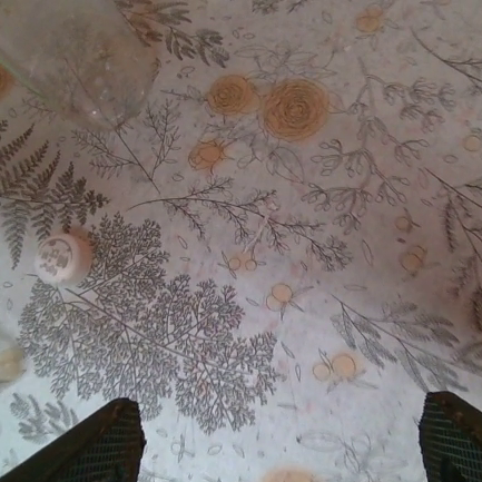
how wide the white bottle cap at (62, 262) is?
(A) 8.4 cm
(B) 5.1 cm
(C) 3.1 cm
(C) 3.1 cm
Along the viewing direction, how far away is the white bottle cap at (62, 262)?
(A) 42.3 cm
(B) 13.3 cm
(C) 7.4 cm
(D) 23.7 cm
(D) 23.7 cm
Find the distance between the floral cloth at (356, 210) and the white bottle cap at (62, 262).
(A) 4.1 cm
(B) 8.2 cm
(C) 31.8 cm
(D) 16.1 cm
(D) 16.1 cm
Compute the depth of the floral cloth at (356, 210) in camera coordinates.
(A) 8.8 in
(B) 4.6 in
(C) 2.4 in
(A) 8.8 in
